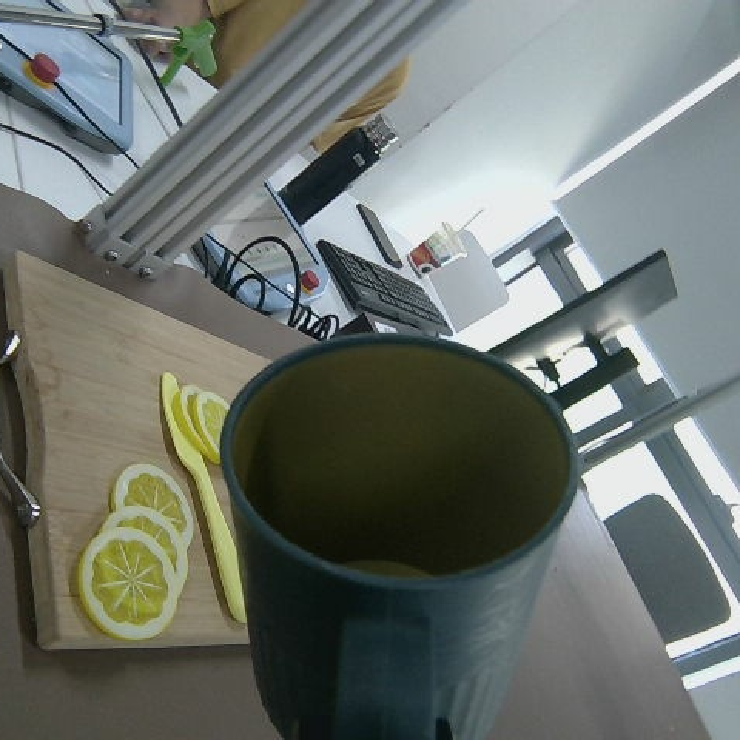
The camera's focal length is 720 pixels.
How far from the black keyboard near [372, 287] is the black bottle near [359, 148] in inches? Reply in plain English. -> Roughly 9.7 in.
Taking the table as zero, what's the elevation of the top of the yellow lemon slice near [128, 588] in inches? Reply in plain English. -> Its top is 1.0 in up.
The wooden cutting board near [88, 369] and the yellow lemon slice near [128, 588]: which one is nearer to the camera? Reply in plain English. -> That would be the yellow lemon slice.
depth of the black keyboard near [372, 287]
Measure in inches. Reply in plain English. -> It's roughly 51.0 in from the lens.
